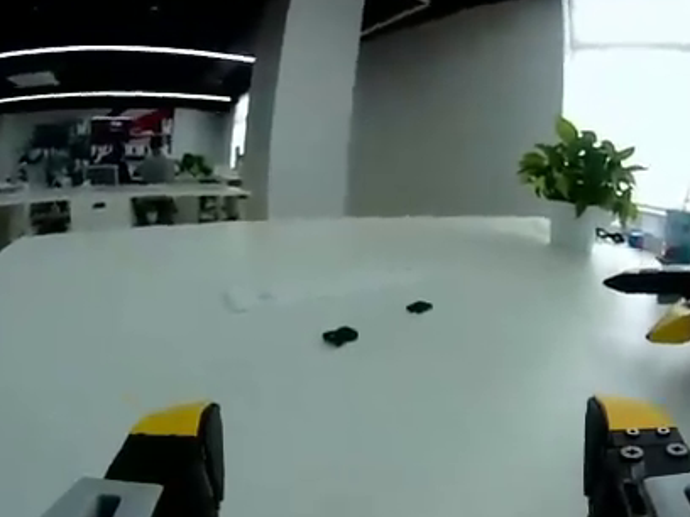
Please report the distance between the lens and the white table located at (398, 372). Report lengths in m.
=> 0.272 m
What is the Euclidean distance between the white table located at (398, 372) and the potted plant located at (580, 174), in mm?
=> 773 mm
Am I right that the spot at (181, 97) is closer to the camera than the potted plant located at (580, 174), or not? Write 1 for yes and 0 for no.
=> 0
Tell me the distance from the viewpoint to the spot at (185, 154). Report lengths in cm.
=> 509.0 cm
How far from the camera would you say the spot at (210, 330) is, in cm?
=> 32.4 cm
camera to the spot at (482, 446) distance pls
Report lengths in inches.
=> 7.2 in
